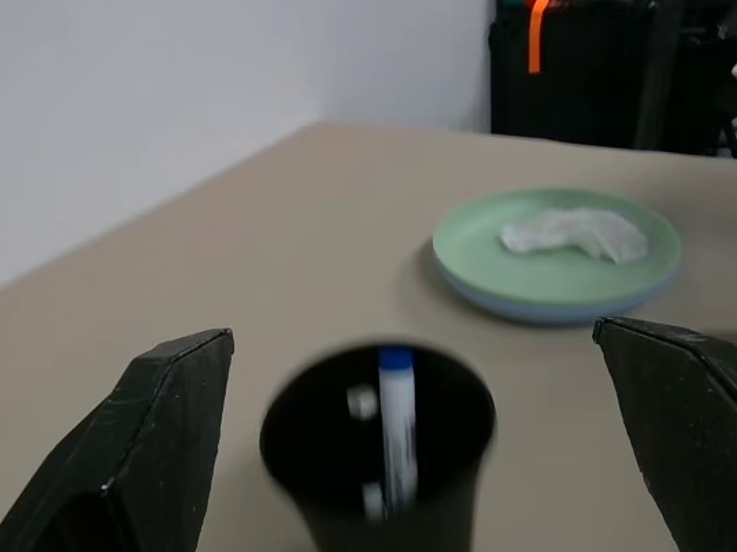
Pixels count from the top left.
[INFO] estimated depth of the point at 508,232: 469mm
[INFO] the point at 655,80 depth: 1030mm
[INFO] the point at 671,437 distance from the point at 499,270: 365mm
[INFO] estimated depth of the point at 623,32: 983mm
[INFO] the point at 671,437 camera depth: 80mm
